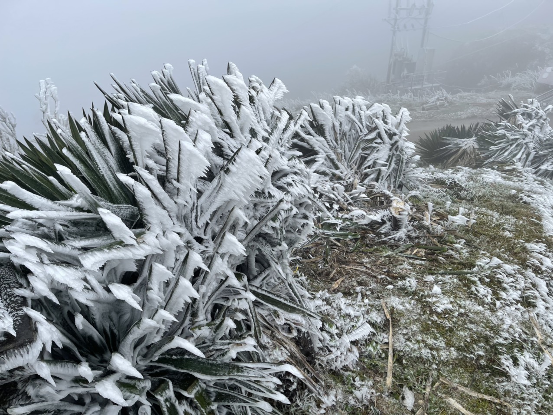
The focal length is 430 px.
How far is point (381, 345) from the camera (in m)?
2.044
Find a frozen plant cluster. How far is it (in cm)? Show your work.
Position in the image: (359, 162)
Edges: (323, 100), (394, 236)
Size in the image = √((394 − 323)² + (236 − 100)²) = 153 px
Actual size ≈ 114.2 cm
Distance from the camera = focal length × actual size ÷ size in the image = 430 × 114.2 ÷ 153 = 321.0 cm
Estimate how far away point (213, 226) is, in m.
1.670
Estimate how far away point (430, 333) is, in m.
2.097
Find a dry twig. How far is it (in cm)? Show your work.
Position in the image: (388, 350)
Edges: (383, 301), (388, 390)
Size in the image = √((388 − 383)² + (390 − 301)²) = 89 px
Actual size ≈ 41.6 cm
Distance from the camera = focal length × actual size ÷ size in the image = 430 × 41.6 ÷ 89 = 201.0 cm
